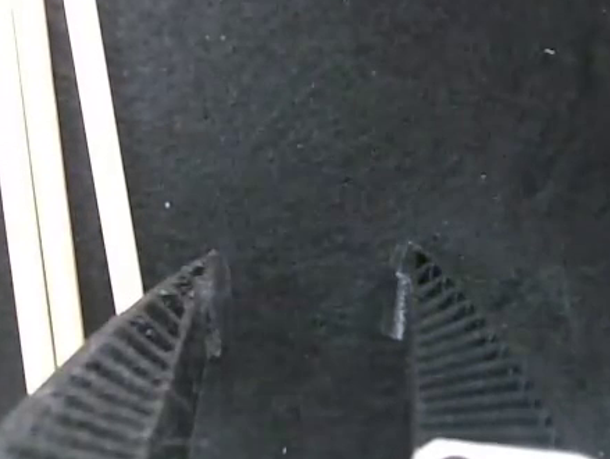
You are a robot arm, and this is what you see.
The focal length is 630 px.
(1) Am I right that the spot at pixel (220,447) is closer to the camera than the spot at pixel (92,438), or not? Answer yes or no.
Solution: no
(2) Am I right that the black table at (495,60) is closer to the camera than the spot at pixel (498,367), or not? Answer yes or no.
Solution: no
(3) How far is the spot at pixel (143,110) away from the spot at pixel (92,438)? Report lengths in m.
Solution: 0.069
(4) How much distance separates the camera from the spot at pixel (99,107)? Report lengths in m.
Solution: 0.129
(5) Determine whether the spot at pixel (132,238) is positioned at a distance of less than 0.3 meters from the camera. Answer yes or no.
Solution: yes
(6) How far into the scene is the spot at pixel (168,57), counting from the camera? Report lengths in m.
Solution: 0.129
